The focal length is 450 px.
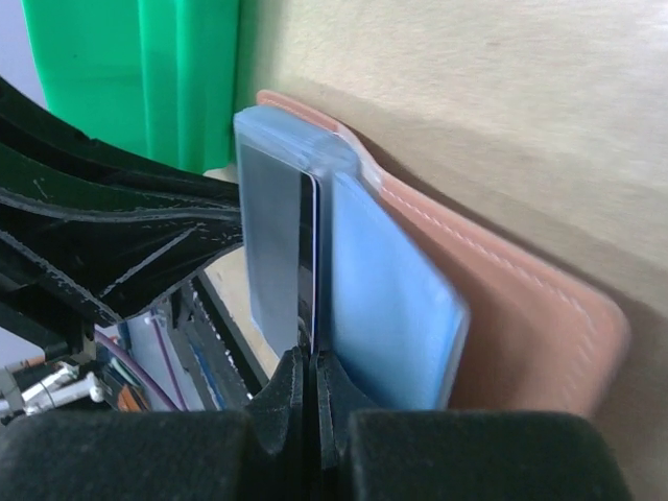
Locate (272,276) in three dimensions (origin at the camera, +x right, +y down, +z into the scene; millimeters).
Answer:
(-23, 10, 169)

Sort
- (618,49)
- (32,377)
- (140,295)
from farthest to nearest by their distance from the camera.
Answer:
(32,377) → (140,295) → (618,49)

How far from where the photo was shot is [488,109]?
104 mm

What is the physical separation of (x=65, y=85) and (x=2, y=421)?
48.09 inches

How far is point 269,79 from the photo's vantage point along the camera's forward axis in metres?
0.19

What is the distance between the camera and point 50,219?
0.495 feet

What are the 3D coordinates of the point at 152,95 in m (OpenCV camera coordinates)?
(-0.078, -0.066, 0.192)

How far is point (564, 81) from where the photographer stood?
0.09 meters

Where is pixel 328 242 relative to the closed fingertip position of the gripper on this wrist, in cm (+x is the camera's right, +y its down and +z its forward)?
(0.5, -3.1, -1.2)

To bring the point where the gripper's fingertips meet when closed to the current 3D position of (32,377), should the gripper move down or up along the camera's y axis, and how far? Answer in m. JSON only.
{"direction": "down", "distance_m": 0.382}

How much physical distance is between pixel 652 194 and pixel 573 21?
0.04 metres

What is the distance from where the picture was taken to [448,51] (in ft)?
0.36

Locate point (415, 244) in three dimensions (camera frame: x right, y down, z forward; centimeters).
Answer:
(1.9, -0.1, 10.9)

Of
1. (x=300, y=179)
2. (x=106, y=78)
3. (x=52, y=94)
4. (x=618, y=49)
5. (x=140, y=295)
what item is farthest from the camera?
(x=106, y=78)

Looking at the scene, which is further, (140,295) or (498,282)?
(140,295)

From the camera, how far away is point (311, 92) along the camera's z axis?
0.543 feet

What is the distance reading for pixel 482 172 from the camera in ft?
0.36

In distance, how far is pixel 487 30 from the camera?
0.10 m

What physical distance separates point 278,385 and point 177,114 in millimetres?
138

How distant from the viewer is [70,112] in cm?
26.1

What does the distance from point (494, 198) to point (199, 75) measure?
0.14 metres

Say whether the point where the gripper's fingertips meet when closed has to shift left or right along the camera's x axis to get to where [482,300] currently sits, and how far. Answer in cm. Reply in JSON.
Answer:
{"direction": "right", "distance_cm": 4.1}

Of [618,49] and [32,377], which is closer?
[618,49]

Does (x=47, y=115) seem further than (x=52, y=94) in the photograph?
No

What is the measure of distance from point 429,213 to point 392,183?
0.01m

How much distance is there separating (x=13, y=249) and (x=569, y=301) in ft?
0.53

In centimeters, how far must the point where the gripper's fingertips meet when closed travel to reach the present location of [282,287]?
2.5
